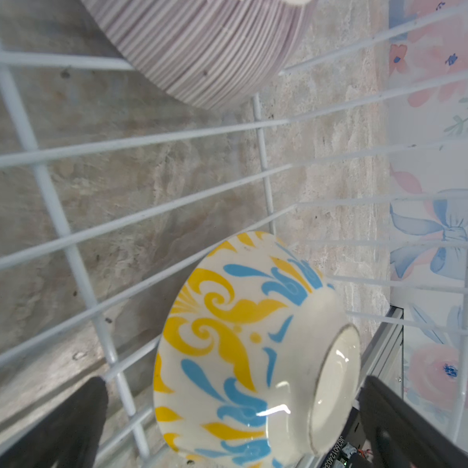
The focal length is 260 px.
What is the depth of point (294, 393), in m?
0.10
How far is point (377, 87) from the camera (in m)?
0.33
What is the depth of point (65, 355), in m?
0.11
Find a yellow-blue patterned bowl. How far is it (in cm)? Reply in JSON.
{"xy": [256, 373], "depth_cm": 9.8}
